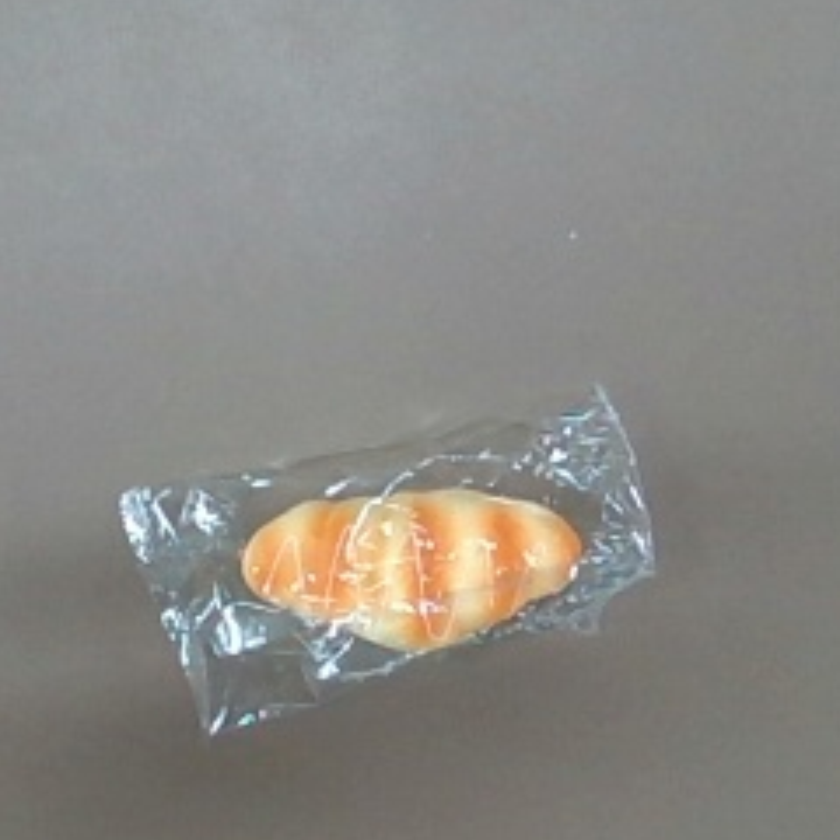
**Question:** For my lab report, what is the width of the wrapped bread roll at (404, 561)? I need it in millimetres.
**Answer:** around 64mm

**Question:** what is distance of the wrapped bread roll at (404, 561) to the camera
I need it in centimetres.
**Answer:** around 54cm

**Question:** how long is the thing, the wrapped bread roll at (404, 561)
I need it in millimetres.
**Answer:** around 134mm

